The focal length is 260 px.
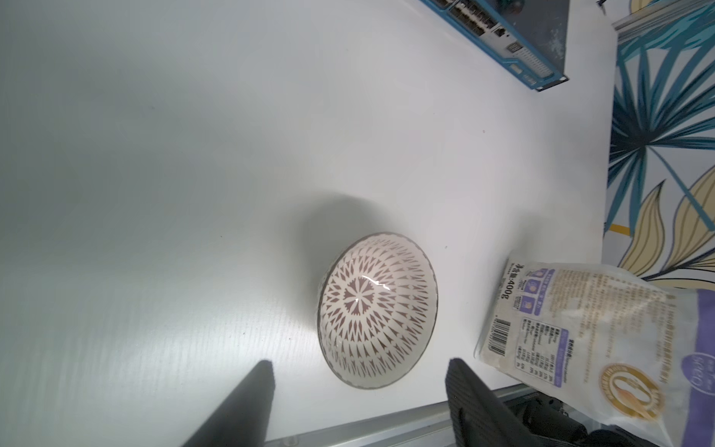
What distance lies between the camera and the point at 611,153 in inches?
23.94

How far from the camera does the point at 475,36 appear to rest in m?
0.33

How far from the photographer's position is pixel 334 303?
225 mm

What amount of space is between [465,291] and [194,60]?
35.9 cm

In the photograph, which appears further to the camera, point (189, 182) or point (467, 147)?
point (467, 147)

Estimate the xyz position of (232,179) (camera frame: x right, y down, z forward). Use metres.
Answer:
(-0.098, -0.032, 0.201)

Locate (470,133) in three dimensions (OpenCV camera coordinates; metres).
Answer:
(0.150, -0.112, 0.340)

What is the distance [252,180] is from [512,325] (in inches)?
13.33

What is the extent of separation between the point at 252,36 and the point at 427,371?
1.184ft

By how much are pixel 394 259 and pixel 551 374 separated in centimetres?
21.7

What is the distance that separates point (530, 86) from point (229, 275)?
0.49m

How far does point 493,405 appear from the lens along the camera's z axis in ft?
0.23

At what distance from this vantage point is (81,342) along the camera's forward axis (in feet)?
0.53

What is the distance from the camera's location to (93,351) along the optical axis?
16.3 cm

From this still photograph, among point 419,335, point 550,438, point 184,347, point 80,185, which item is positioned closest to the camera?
point 80,185

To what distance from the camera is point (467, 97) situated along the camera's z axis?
0.34 meters

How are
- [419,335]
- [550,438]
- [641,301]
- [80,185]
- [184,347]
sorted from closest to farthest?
1. [80,185]
2. [184,347]
3. [419,335]
4. [641,301]
5. [550,438]

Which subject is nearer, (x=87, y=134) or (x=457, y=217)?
(x=87, y=134)

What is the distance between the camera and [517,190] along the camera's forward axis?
39.6 cm

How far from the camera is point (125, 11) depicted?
17.0 cm

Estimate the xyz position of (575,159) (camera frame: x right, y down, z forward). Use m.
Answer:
(0.420, -0.116, 0.493)

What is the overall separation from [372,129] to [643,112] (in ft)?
2.33

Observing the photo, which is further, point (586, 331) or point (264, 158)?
point (586, 331)
